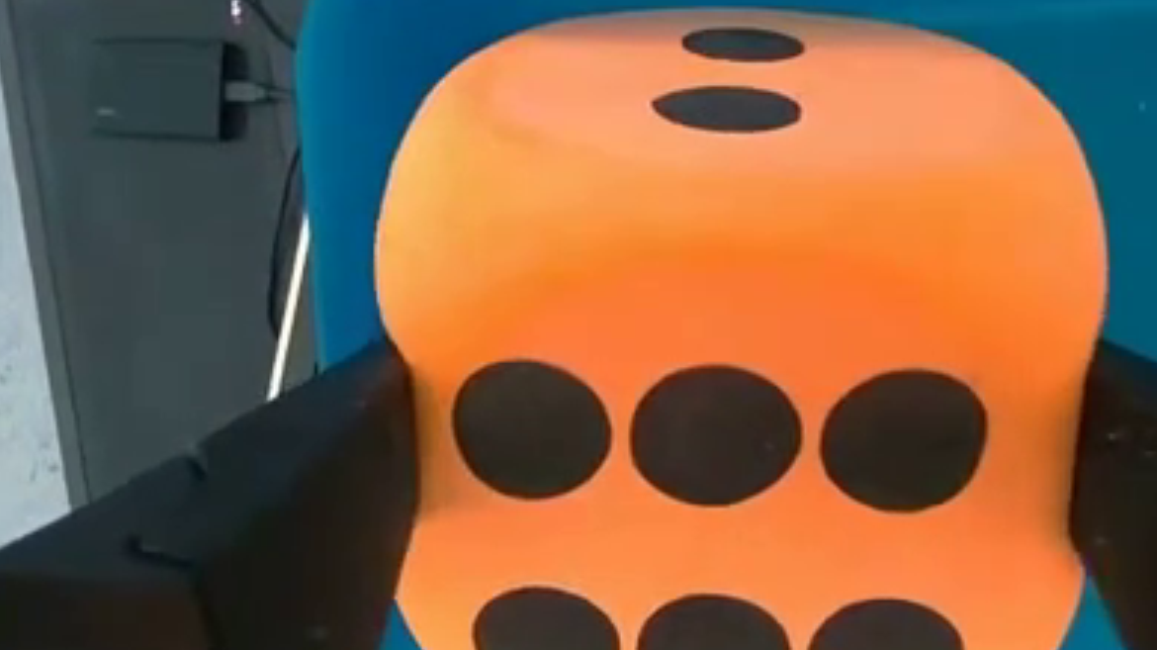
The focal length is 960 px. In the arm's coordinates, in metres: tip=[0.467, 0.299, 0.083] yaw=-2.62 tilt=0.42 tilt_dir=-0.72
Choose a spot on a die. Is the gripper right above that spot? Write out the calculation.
Die: at (743, 262)
Where the gripper would land: (731, 361)
Offset right in the image ≈ 0.003 m
Offset up in the image ≈ 0.011 m
Image right, in the arm's axes = (cos(yaw), sin(yaw)) = (cos(-2.62), sin(-2.62)) = (-0.867, -0.498)
Image up, in the arm's axes = (-sin(yaw), cos(yaw)) = (0.498, -0.867)
Move = offset right × image right + offset up × image up = 0.003 × (-0.867, -0.498) + 0.011 × (0.498, -0.867) = (0.003, -0.011) m
Goal = tip + move = (0.467, 0.299) + (0.003, -0.011) = (0.470, 0.288) m
Distance to move = √(0.003² + (-0.011)²) = 0.011 m
Lined up (within 0.02 m)? 0.011 < 0.02, so yes
